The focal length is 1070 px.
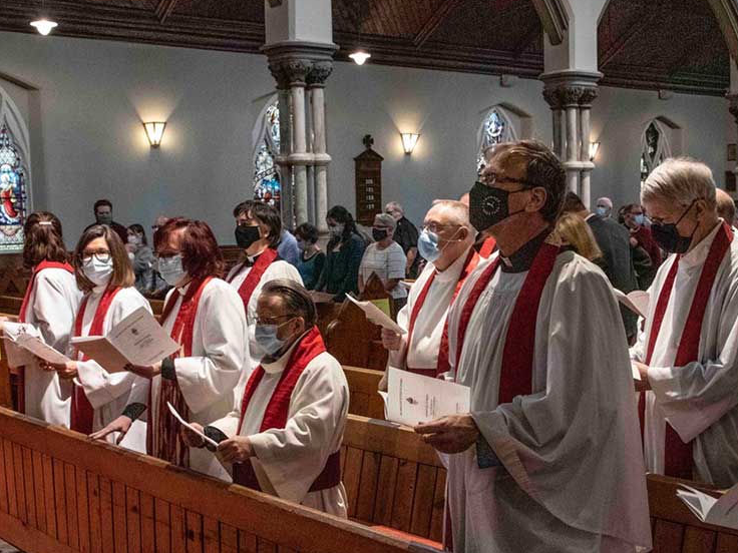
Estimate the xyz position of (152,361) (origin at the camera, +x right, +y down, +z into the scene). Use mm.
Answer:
(-783, 309, 3923)

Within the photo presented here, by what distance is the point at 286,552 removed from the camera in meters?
3.09

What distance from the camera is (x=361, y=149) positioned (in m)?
18.2

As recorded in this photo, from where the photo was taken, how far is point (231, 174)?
1700 centimetres

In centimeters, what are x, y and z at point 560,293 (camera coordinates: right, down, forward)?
(46, 4, 256)

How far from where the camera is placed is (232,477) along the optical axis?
3704 millimetres

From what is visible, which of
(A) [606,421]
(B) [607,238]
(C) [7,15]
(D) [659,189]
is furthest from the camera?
(C) [7,15]

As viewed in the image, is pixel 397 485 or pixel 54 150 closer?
pixel 397 485

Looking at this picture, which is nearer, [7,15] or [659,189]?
[659,189]

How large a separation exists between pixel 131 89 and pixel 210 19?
63.2 inches

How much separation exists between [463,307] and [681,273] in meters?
0.88

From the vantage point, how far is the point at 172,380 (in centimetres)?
406

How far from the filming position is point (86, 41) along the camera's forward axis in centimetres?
1561

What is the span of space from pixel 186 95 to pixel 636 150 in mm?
9965

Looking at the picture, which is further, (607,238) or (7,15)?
(7,15)

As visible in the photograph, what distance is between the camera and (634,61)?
21286mm

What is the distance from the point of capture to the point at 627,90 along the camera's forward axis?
21736 mm

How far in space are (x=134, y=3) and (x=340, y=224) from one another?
735cm

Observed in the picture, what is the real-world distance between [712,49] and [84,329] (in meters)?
19.5

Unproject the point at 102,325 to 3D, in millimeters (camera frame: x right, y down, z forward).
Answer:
(-1187, 219, 4848)

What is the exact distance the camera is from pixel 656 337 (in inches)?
143

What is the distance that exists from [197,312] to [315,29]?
8306 millimetres

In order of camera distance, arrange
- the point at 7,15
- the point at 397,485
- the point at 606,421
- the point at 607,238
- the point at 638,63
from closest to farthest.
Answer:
the point at 606,421 → the point at 397,485 → the point at 607,238 → the point at 7,15 → the point at 638,63
